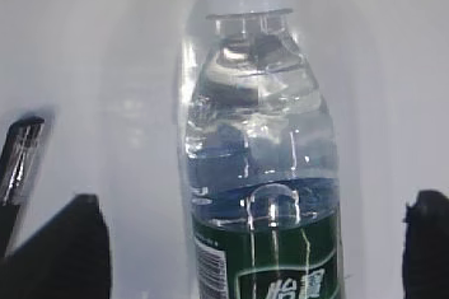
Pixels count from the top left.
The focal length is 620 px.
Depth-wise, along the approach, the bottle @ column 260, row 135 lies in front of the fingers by 10.2 cm.
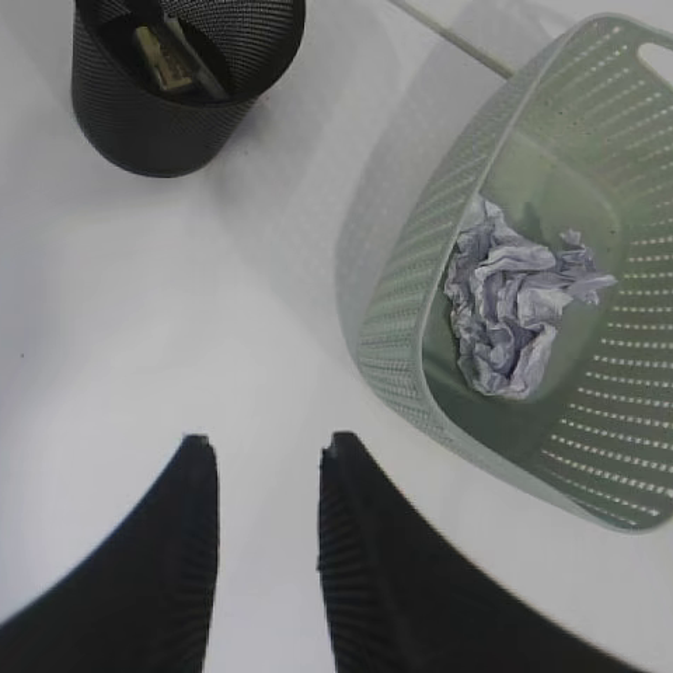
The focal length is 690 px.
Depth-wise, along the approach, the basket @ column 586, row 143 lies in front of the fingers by 28.9 cm.
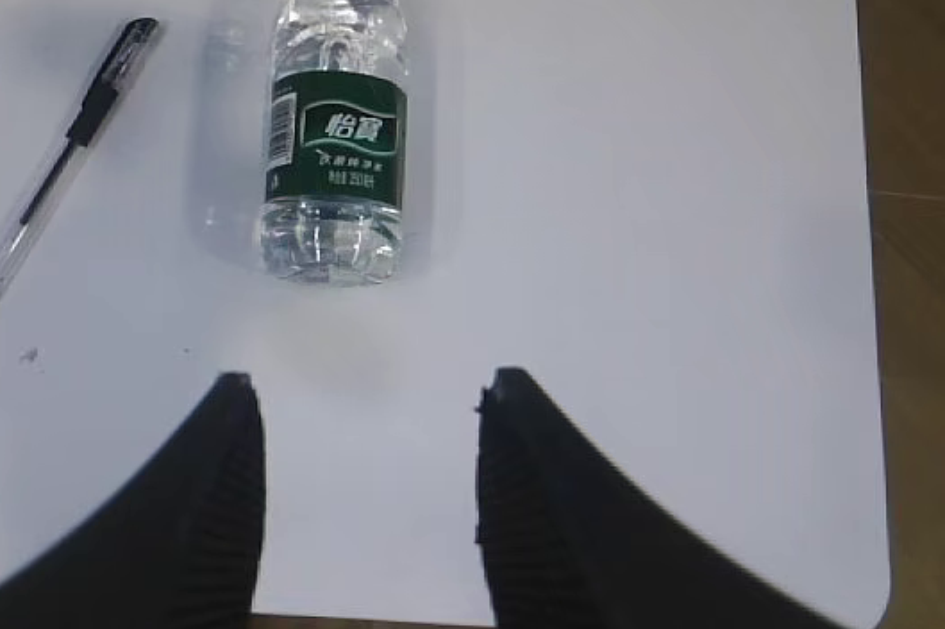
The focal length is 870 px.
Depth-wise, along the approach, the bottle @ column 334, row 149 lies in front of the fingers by 23.5 cm.
